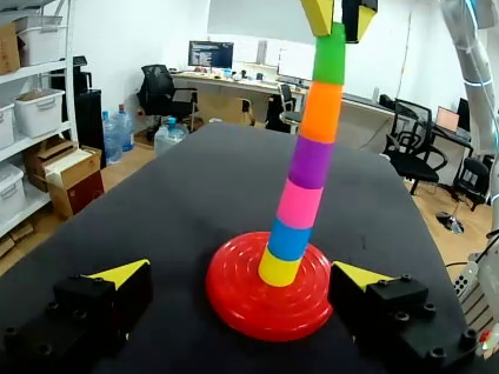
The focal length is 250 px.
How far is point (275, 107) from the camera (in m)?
2.538
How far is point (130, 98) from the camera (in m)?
2.551
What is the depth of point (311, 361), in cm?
21.5
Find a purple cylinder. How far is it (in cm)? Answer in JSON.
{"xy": [311, 161], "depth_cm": 22.0}
